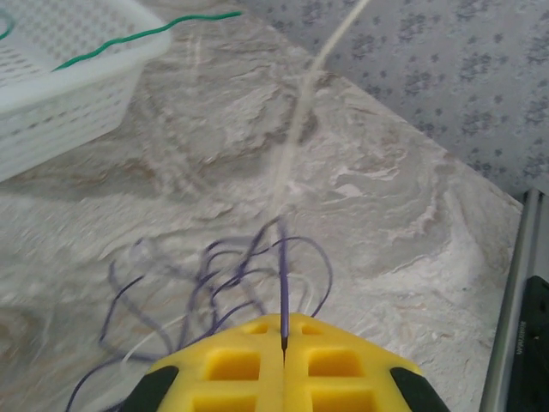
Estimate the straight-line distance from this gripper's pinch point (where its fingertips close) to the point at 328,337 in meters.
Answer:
0.021

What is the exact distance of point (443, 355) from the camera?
0.960 ft

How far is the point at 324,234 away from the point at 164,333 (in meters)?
0.172

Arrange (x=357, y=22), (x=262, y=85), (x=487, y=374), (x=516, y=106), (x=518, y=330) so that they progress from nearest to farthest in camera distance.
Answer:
(x=487, y=374) → (x=518, y=330) → (x=262, y=85) → (x=516, y=106) → (x=357, y=22)

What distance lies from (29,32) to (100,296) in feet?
0.964

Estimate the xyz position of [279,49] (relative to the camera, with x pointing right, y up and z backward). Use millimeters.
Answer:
(1, 256, -547)

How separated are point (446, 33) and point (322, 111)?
236mm

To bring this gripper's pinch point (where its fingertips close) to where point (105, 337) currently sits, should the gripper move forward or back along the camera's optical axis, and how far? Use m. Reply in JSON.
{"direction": "forward", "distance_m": 0.125}

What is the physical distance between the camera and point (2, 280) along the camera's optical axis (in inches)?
8.62

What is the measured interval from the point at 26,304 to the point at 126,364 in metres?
0.076

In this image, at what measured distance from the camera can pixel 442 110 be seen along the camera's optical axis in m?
0.565

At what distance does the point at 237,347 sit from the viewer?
7.2cm

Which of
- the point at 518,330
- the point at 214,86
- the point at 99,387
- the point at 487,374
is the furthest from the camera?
the point at 214,86

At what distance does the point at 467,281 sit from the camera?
1.175ft

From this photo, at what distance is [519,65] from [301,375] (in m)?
0.585

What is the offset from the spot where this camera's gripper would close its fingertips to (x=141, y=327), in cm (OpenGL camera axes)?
(-9.5, -4.8, -13.7)

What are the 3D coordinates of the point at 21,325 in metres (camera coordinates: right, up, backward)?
(-0.161, -0.074, -0.207)

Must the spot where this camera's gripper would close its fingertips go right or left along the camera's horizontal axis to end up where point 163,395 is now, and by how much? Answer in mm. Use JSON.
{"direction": "left", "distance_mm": 20}

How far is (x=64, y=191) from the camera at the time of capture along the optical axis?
0.272 meters

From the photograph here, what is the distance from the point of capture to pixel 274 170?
0.367 m

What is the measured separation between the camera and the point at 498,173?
56.2 cm

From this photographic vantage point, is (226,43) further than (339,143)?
Yes

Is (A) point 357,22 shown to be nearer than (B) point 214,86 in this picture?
No

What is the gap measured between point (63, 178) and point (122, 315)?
0.430 feet

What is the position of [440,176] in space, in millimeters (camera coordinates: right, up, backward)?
(227, 42, -469)

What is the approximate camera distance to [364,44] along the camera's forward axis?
0.585 m

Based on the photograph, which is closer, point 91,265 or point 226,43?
point 91,265
